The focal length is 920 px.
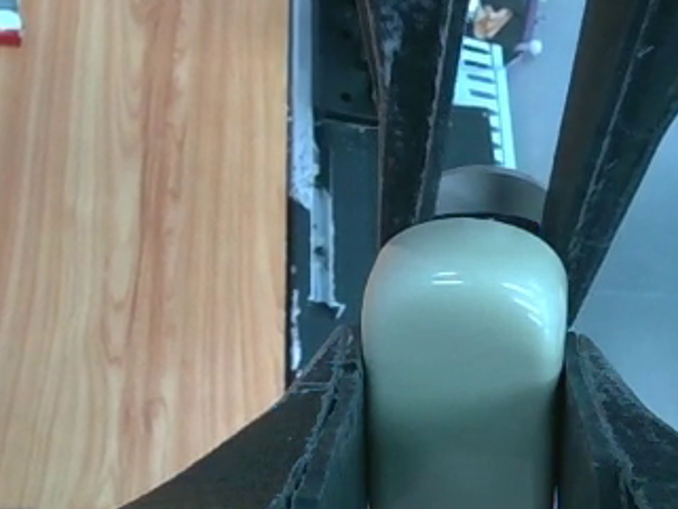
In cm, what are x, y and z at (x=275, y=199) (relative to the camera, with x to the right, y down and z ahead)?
(-2.9, -2.7, 46.1)

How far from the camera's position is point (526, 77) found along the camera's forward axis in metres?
0.545

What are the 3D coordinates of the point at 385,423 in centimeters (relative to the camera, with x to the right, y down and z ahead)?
(0.7, 2.3, 12.5)

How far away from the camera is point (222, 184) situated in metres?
0.455

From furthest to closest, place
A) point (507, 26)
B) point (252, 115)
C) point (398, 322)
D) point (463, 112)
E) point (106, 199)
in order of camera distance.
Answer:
point (507, 26)
point (463, 112)
point (252, 115)
point (106, 199)
point (398, 322)

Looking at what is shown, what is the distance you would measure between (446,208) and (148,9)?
363 millimetres

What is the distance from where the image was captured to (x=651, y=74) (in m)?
0.112

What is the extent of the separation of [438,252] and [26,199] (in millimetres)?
336

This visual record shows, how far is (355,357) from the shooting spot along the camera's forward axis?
0.423 ft

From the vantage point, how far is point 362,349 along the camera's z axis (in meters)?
0.131

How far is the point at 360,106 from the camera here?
0.489 metres

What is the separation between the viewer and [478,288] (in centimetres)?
11.7

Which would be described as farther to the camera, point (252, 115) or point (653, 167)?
point (653, 167)

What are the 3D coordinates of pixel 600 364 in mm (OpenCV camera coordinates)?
(37, 15, 125)

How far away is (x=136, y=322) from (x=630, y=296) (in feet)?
0.893

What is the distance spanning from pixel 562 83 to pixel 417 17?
18.35 inches

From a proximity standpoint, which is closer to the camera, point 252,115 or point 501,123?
point 252,115

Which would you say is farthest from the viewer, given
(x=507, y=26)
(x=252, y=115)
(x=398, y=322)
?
(x=507, y=26)

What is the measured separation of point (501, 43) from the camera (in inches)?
21.56

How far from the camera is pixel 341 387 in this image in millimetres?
117

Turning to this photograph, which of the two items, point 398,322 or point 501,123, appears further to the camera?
point 501,123

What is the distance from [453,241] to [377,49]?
0.089 feet

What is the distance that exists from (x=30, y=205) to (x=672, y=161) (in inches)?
14.79
